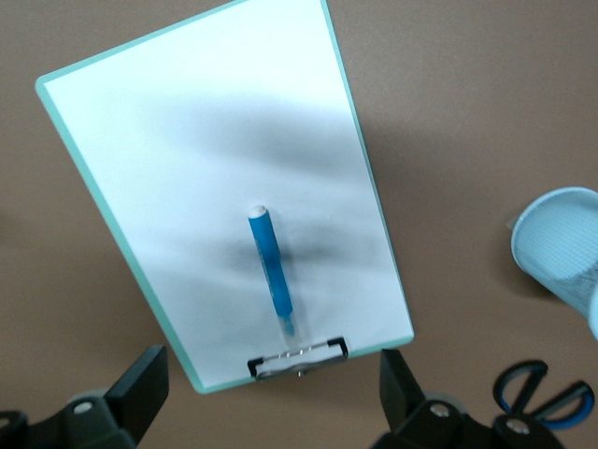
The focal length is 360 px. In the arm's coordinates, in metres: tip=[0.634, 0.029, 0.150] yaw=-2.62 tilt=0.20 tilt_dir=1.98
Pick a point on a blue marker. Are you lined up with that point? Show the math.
Blue marker: pixel (270, 273)
Spot straight below the gripper: (290, 242)
Offset right in the picture ≈ -0.017 m
Offset up in the picture ≈ -0.023 m
Picture right, in the arm's axes = (cos(yaw), sin(yaw)) = (cos(-2.62), sin(-2.62)) = (-0.867, -0.498)
Picture up, in the arm's axes = (-sin(yaw), cos(yaw)) = (0.498, -0.867)
Move = offset right * picture right + offset up * picture up = -0.017 * (-0.867, -0.498) + (-0.023) * (0.498, -0.867) = (0.003, 0.028) m
New position = tip + move = (0.634, 0.029) + (0.003, 0.028) = (0.637, 0.057) m
Distance to move = sqrt(0.003^2 + 0.028^2) = 0.028 m
Lined up (within 0.02 m)? 0.028 >= 0.02, so no
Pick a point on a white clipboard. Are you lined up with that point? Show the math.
White clipboard: pixel (186, 139)
Spot straight below the gripper: (290, 242)
Offset right in the picture ≈ -0.079 m
Offset up in the picture ≈ 0.086 m
Picture right, in the arm's axes = (cos(yaw), sin(yaw)) = (cos(-2.62), sin(-2.62)) = (-0.867, -0.498)
Picture up, in the arm's axes = (-sin(yaw), cos(yaw)) = (0.498, -0.867)
Move = offset right * picture right + offset up * picture up = -0.079 * (-0.867, -0.498) + 0.086 * (0.498, -0.867) = (0.111, -0.035) m
New position = tip + move = (0.634, 0.029) + (0.111, -0.035) = (0.745, -0.006) m
Distance to move = sqrt(0.111^2 + (-0.035)^2) = 0.116 m
Lined up (within 0.02 m)? 0.116 >= 0.02, so no
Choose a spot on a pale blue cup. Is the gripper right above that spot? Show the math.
Pale blue cup: pixel (561, 243)
Spot straight below the gripper: (290, 242)
Offset right in the picture ≈ 0.207 m
Offset up in the picture ≈ 0.009 m
Picture right, in the arm's axes = (cos(yaw), sin(yaw)) = (cos(-2.62), sin(-2.62)) = (-0.867, -0.498)
Picture up, in the arm's axes = (-sin(yaw), cos(yaw)) = (0.498, -0.867)
Move = offset right * picture right + offset up * picture up = 0.207 * (-0.867, -0.498) + 0.009 * (0.498, -0.867) = (-0.175, -0.111) m
New position = tip + move = (0.634, 0.029) + (-0.175, -0.111) = (0.459, -0.082) m
Distance to move = sqrt((-0.175)^2 + (-0.111)^2) = 0.207 m
Lined up (within 0.02 m)? 0.207 >= 0.02, so no
